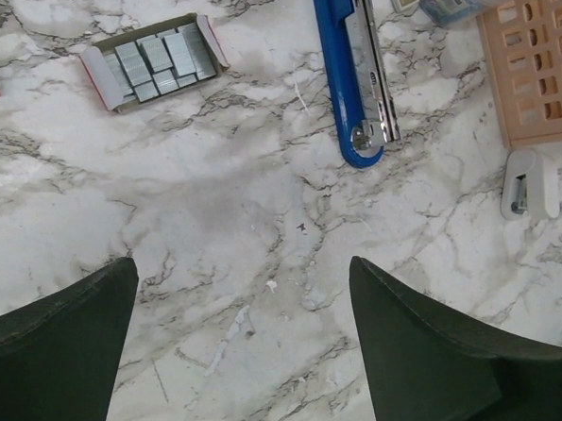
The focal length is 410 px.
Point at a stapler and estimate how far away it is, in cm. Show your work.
Location: (367, 128)
Edge pixels: (328, 77), (382, 67)
Span in pixels = sqrt((382 - 328)^2 + (77 - 67)^2) = 55 px
Physical span: about 3.9 cm
Depth = focal length * physical span / span in pixels = 410 * 3.9 / 55 = 29.1 cm
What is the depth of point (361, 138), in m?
0.30
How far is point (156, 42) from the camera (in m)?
0.24
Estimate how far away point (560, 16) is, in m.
0.32
